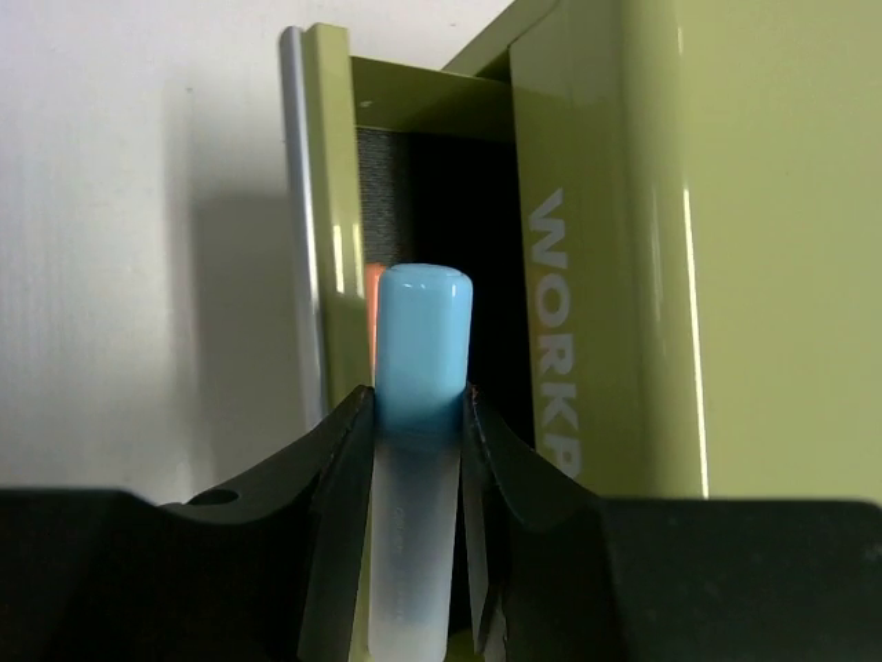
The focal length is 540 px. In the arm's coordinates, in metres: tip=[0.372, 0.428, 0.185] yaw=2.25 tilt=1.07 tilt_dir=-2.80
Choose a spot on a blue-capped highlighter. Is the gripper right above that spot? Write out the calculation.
Blue-capped highlighter: at (422, 331)
Where the gripper would land: (418, 399)
Offset right in the image ≈ -0.010 m
Offset up in the image ≈ 0.016 m
Image right, in the arm's axes = (cos(yaw), sin(yaw)) = (cos(2.25), sin(2.25)) = (-0.628, 0.778)
Image up, in the arm's axes = (-sin(yaw), cos(yaw)) = (-0.778, -0.628)
Move = offset right × image right + offset up × image up = -0.010 × (-0.628, 0.778) + 0.016 × (-0.778, -0.628) = (-0.006, -0.018) m
Goal = tip + move = (0.372, 0.428) + (-0.006, -0.018) = (0.366, 0.410) m
Distance to move = √((-0.006)² + (-0.018)²) = 0.019 m
Lined up (within 0.02 m)? 0.019 < 0.02, so yes
